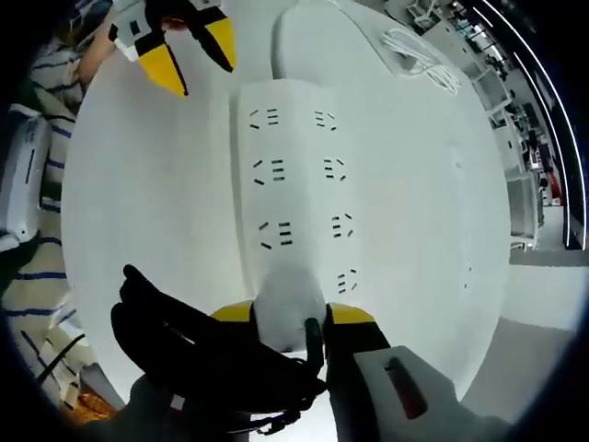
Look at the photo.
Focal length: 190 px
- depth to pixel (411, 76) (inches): 9.2
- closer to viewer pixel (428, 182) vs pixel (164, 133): pixel (164, 133)
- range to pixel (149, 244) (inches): 5.3
